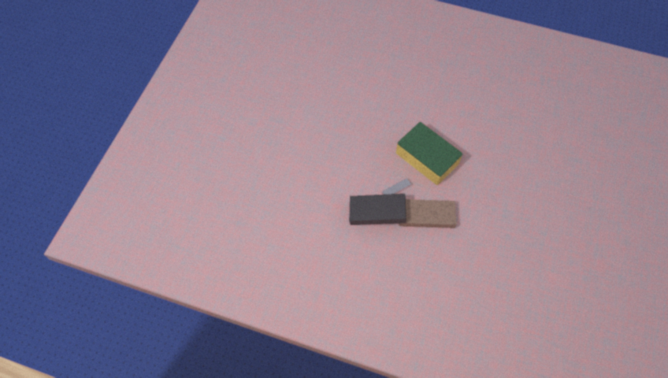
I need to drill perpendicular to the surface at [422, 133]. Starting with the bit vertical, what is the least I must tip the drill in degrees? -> 0 degrees
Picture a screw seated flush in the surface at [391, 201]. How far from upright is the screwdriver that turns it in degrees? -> 10 degrees
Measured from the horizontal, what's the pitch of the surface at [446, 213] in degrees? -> 0 degrees
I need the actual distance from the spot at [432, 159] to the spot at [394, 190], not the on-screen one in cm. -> 10 cm
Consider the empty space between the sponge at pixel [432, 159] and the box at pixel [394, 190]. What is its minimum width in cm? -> 3 cm
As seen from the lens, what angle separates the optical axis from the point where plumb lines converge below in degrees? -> 28 degrees
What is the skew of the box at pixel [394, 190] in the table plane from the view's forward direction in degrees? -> 59 degrees
